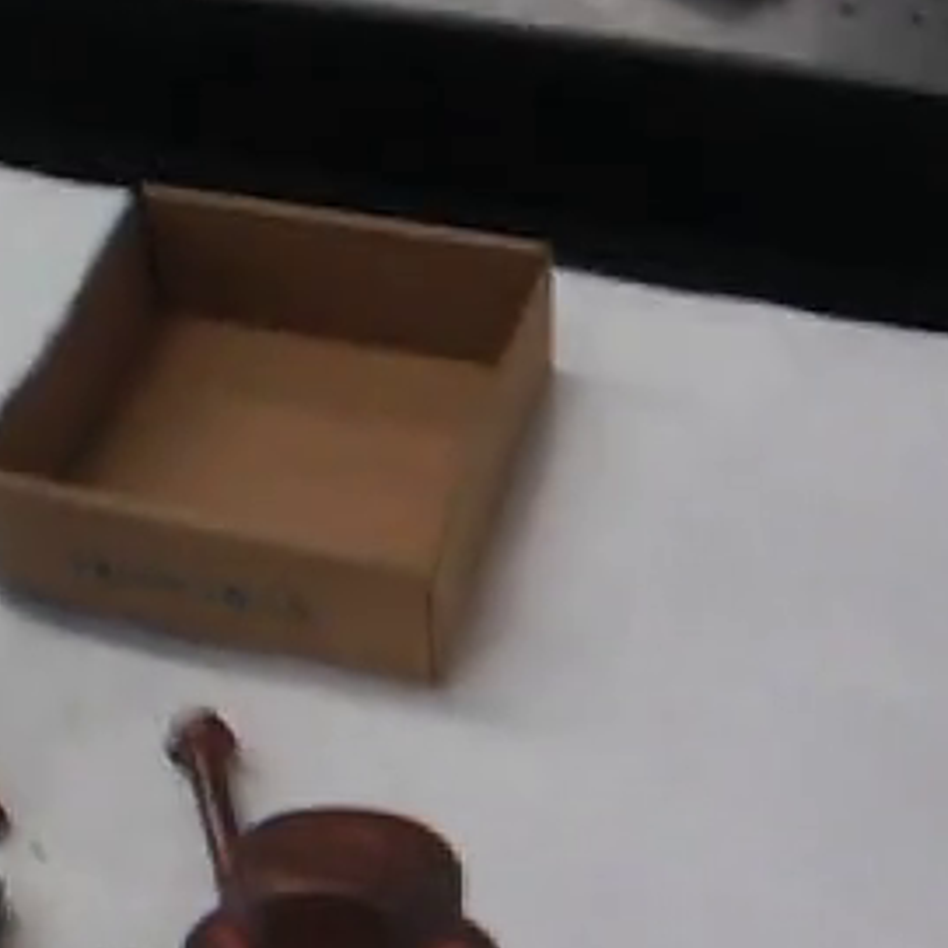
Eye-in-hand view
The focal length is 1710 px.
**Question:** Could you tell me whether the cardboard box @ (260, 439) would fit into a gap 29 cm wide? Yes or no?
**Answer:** yes

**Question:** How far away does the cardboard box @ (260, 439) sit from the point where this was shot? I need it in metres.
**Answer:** 0.58 m

